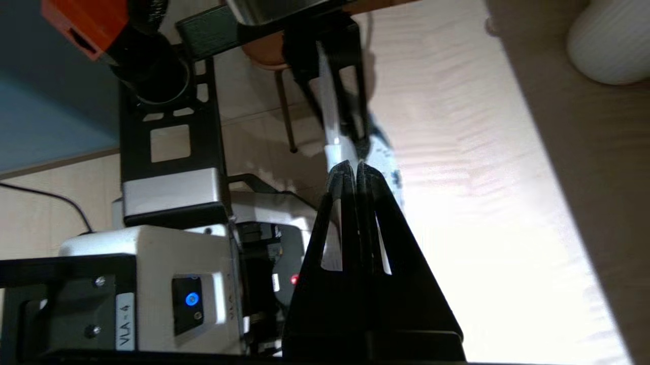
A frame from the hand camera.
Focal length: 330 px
Estimate the true distance between the spot at pixel column 94, row 72 and the spot at pixel column 629, row 306.
a) 82.3 cm
b) 125.2 cm
Answer: b) 125.2 cm
Need depth of the spot at pixel column 261, row 200 from the camera.
a) 191.9 cm
b) 131.7 cm
c) 90.3 cm
d) 62.0 cm
Answer: c) 90.3 cm
how far the spot at pixel column 261, row 200 from the spot at pixel column 484, row 173
a) 67.5 cm
b) 137.6 cm
c) 280.5 cm
Answer: a) 67.5 cm
From the camera, how far is the spot at pixel column 599, row 183?
a) 17.4 cm
b) 9.8 cm
c) 31.0 cm
d) 5.5 cm
Answer: c) 31.0 cm
How much distance lies between the spot at pixel column 445, row 272 and the spot at pixel column 221, row 176, point to point?
a) 158.8 cm
b) 34.9 cm
c) 57.9 cm
d) 95.8 cm
Answer: b) 34.9 cm
distance camera the spot at pixel column 484, row 173
a) 17.3 cm
b) 32.0 cm
Answer: b) 32.0 cm
